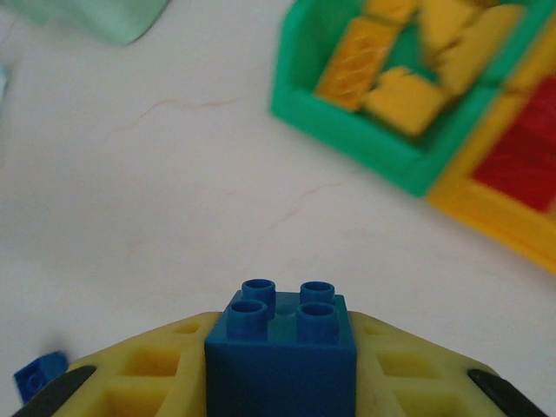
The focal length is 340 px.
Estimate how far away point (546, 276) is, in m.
0.214
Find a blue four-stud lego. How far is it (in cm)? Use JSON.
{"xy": [282, 348], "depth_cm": 7.3}
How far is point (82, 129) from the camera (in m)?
0.323
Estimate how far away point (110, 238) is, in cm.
30.1
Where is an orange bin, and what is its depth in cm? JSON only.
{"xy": [486, 218], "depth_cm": 19.2}
